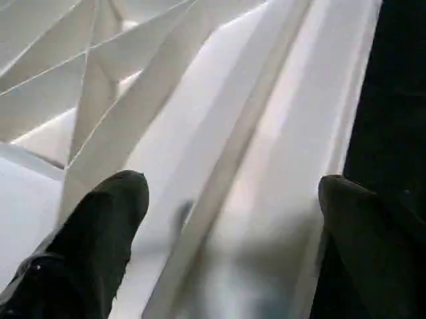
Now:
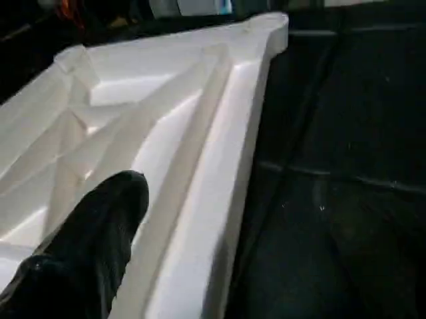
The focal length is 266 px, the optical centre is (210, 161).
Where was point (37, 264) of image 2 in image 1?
on the gripper
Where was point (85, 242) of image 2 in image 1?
on the gripper
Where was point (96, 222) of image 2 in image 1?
on the gripper
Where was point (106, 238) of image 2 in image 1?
on the gripper
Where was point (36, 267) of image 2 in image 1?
on the gripper
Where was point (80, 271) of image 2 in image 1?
on the gripper
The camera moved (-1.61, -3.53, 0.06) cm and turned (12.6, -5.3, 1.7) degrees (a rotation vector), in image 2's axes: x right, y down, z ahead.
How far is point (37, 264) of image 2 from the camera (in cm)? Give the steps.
Match in image 1: it moves with the camera, so can't triangulate
Estimated depth ≈ 5.4 cm
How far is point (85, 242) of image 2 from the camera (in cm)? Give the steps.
Match in image 1: it moves with the camera, so can't triangulate
Estimated depth ≈ 6.5 cm
